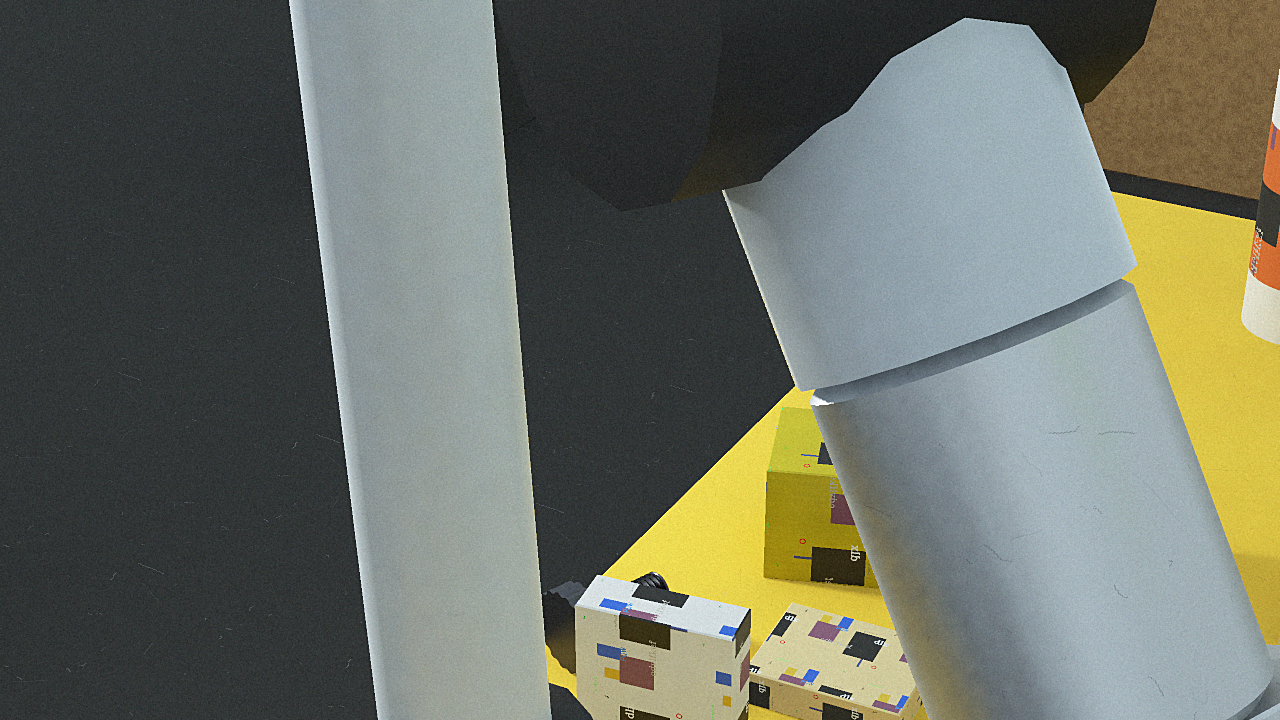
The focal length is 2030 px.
Along the camera's viewing axis, pixel (1131, 717) is 31 cm out.
Looking through the camera, pixel (3, 314) is about 312 cm away.
Pixel (803, 442) has a depth from the camera of 115 cm.
The range from the camera to pixel (1269, 170) is 137 cm.
From the lens, the box near (832, 669) is about 105 cm away.
The estimated depth of pixel (1179, 360) from the camera is 138 cm.
